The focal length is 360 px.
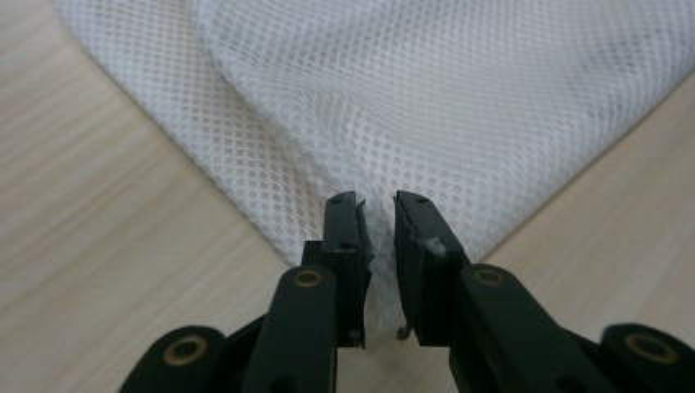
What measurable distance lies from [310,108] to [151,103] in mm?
72

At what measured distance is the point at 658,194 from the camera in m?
0.16

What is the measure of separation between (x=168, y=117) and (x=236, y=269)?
6.9cm

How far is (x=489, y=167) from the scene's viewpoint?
0.13 metres

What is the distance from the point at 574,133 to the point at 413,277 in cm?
11.5

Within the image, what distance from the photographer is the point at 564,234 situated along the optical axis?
0.15m

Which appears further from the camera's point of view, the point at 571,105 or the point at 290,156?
the point at 571,105

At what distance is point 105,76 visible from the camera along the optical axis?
0.514 ft

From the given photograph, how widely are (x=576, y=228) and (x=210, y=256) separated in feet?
0.49

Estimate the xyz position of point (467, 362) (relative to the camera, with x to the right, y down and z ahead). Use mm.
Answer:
(23, 31, 66)

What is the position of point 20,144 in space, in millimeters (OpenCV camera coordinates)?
(-129, -20, 140)

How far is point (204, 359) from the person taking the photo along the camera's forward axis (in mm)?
53

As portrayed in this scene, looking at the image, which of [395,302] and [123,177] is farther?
[123,177]

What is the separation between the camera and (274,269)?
0.404ft

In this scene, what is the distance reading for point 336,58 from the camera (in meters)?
0.16

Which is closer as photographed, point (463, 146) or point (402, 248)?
point (402, 248)

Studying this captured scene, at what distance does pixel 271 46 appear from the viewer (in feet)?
0.51

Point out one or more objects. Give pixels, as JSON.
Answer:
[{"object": "mesh cloth", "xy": [426, 107]}]
